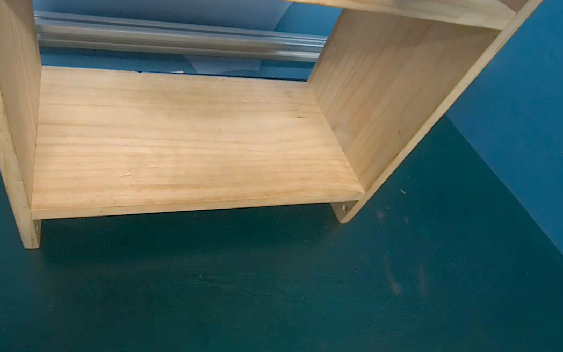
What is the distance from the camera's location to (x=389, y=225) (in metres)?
0.552

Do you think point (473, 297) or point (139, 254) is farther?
point (473, 297)

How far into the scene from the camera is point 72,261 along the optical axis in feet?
1.092

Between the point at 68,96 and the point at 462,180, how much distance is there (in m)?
0.638

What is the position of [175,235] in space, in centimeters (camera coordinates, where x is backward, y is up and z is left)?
(-40.0, -6.5, 12.4)

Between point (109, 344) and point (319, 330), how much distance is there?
221 millimetres

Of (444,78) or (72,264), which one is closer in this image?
(72,264)

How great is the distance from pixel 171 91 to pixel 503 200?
1.945 feet

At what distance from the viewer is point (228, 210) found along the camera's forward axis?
45.0 cm

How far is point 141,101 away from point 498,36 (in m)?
0.352

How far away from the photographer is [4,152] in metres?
0.230

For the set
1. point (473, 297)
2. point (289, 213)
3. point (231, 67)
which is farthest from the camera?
point (231, 67)

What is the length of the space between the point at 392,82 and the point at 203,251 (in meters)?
0.275

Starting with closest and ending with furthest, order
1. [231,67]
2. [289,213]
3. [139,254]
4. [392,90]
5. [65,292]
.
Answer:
[65,292]
[139,254]
[392,90]
[289,213]
[231,67]

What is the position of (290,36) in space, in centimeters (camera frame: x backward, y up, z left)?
(-59.3, 20.7, -0.9)

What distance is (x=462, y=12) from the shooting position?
0.975ft

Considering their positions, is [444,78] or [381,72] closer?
[444,78]

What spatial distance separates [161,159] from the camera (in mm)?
373

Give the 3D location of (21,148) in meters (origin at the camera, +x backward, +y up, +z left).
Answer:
(-0.254, 0.020, 0.207)

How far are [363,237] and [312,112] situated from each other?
6.85 inches

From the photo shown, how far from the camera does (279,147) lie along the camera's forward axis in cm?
45.9

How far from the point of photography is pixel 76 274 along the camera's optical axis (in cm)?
32.7

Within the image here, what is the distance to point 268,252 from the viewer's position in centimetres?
43.8
